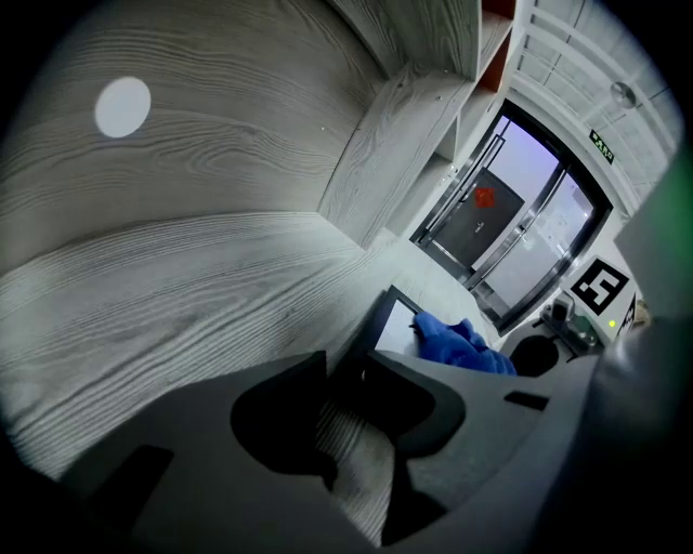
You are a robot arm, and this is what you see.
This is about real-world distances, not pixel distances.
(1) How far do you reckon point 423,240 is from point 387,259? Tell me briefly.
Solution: Best guess: 3278 mm.
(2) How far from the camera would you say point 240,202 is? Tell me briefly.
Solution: 184 mm or so.
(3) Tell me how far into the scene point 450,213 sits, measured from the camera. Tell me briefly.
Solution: About 2821 mm.
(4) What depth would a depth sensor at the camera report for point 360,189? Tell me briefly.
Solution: 256 mm.
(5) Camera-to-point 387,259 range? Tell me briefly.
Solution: 310 mm.
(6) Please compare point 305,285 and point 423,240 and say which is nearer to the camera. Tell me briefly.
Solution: Point 305,285, I think.
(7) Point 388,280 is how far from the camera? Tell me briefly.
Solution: It's roughly 245 mm from the lens.
